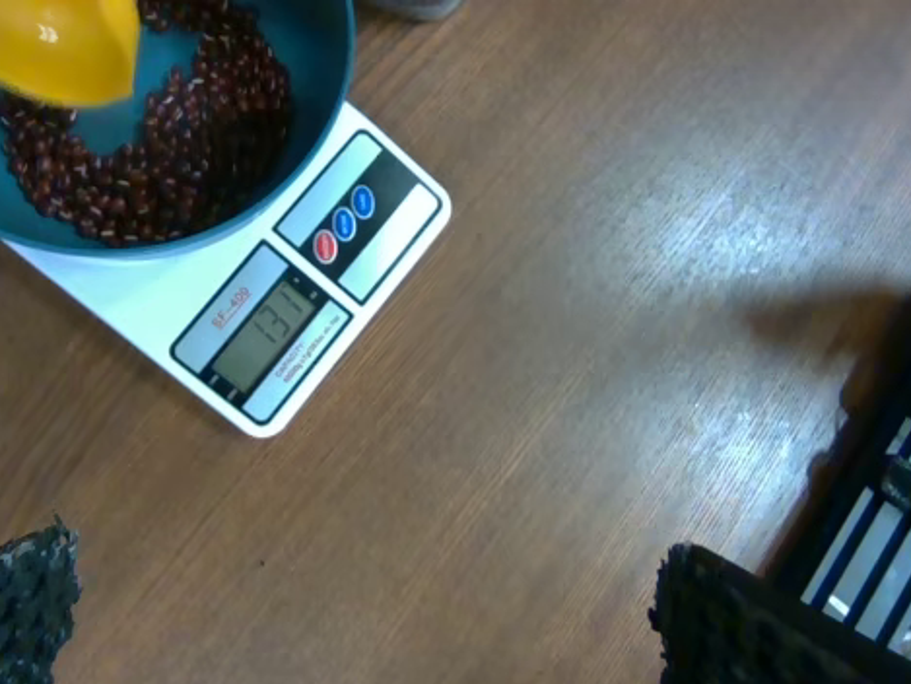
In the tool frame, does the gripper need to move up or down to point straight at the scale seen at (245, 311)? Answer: down
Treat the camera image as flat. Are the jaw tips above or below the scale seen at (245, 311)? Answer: below
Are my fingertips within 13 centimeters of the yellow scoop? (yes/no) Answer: no
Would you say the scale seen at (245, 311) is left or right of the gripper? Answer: left
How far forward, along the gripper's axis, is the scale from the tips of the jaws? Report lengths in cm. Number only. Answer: 19.6
